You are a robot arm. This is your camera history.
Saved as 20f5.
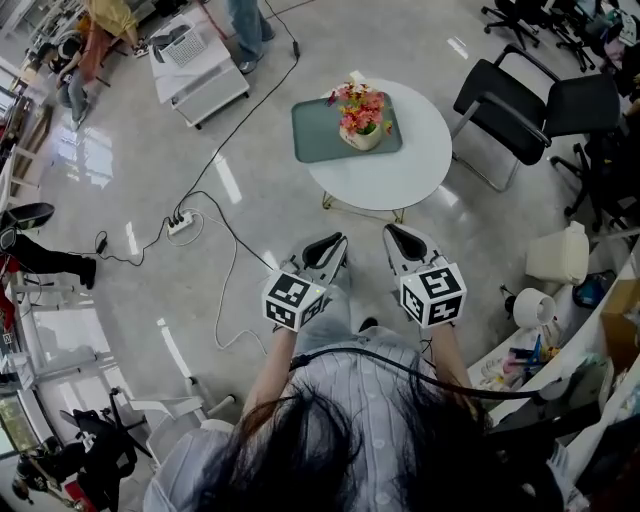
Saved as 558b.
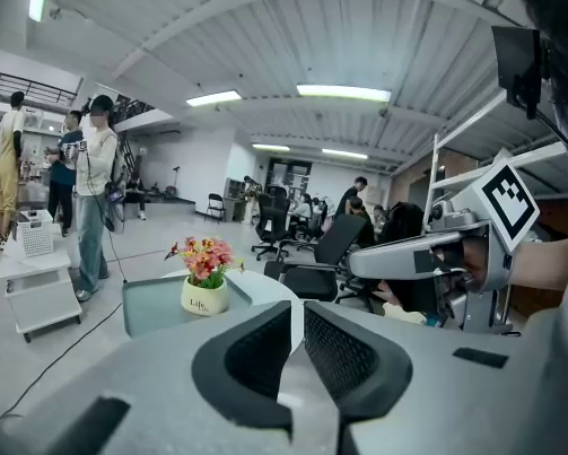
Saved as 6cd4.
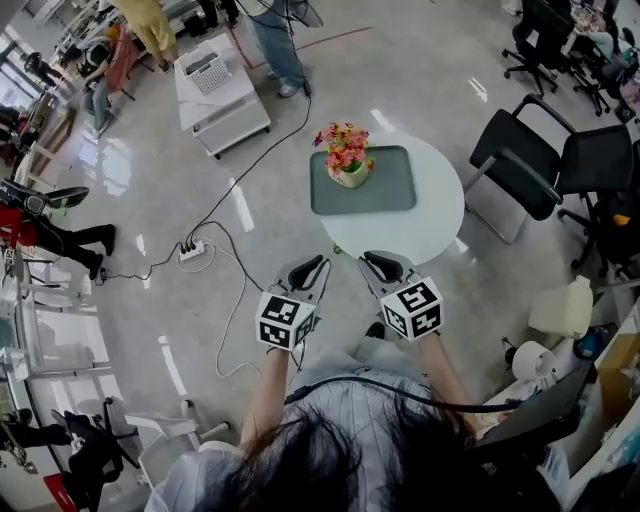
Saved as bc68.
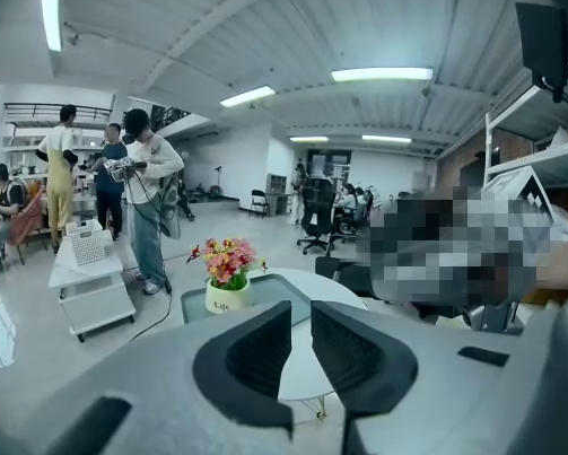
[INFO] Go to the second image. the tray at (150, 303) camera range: 38 centimeters
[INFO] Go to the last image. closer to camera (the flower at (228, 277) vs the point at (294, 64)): The flower at (228, 277)
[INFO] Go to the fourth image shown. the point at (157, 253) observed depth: 131 centimeters
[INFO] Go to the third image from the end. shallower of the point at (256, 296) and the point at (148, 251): The point at (256, 296)
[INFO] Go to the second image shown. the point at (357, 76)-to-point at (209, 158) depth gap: 317 centimeters
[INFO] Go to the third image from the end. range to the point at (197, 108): 352 centimeters
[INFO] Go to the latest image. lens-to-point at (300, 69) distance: 209 centimeters
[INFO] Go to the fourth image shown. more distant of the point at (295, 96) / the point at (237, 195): The point at (237, 195)
